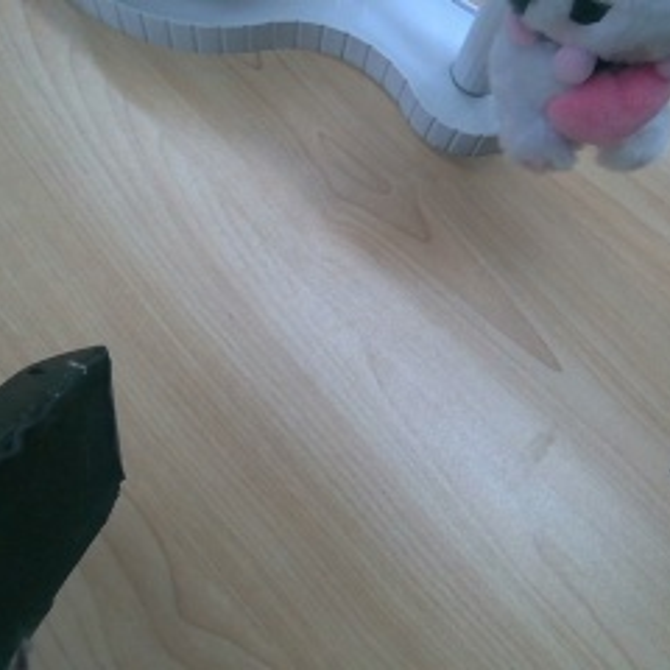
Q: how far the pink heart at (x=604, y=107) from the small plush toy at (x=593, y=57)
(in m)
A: 0.014 meters
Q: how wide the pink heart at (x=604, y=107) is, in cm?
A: 1.9 centimeters
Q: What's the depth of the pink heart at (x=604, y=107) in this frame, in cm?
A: 16.6 centimeters
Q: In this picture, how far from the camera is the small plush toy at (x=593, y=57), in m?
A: 0.160 meters
